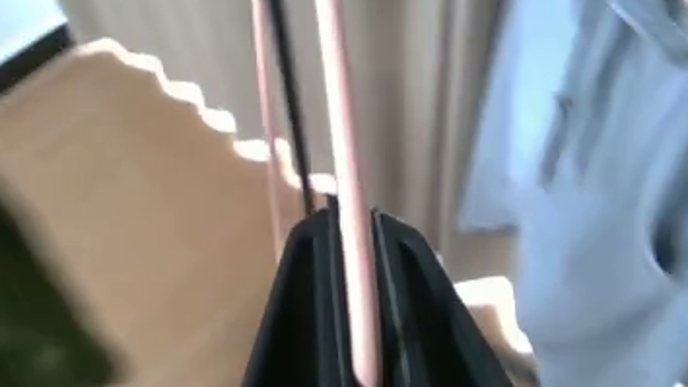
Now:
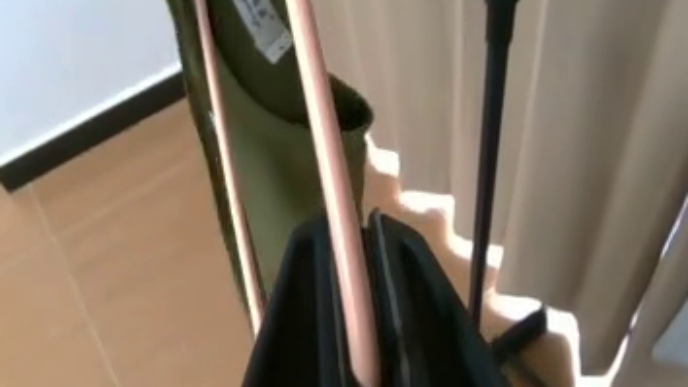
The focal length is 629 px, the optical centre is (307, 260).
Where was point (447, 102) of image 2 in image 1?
[259, 39]
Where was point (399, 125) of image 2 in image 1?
[224, 71]
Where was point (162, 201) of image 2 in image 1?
[10, 184]
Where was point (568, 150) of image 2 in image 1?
[363, 65]
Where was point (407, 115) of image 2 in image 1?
[228, 60]
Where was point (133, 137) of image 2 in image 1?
out of view
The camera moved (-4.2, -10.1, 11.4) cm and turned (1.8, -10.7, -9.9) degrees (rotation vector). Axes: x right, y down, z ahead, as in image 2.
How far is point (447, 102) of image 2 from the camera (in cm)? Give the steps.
Same point in image 1: (259, 39)
Lens distortion: small
With the camera's turn undone = (259, 39) rotated by (-1.8, 10.7, 9.9) degrees = (413, 64)
Disparity in y = 64 - 102 = -38 px
Pixels from centre = 64 - 260 = -196 px
Depth = (focal length × move down - pixels from centre × move ahead) / disparity = (629 × (-10.1) - (-196) × 11.4) / (-38) = (-6352.9 - (-2234.4)) / (-38) = -4118.5 / (-38) = 108.4 cm
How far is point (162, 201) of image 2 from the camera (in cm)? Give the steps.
Same point in image 1: (10, 184)
Lens distortion: small
With the camera's turn undone = (10, 184) rotated by (-1.8, 10.7, 9.9) degrees = (158, 171)
Disparity in y = 171 - 201 = -30 px
Pixels from centre = 171 - 260 = -89 px
Depth = (focal length × move down - pixels from centre × move ahead) / disparity = (629 × (-10.1) - (-89) × 11.4) / (-30) = (-6352.9 - (-1014.6)) / (-30) = -5338.3 / (-30) = 177.9 cm
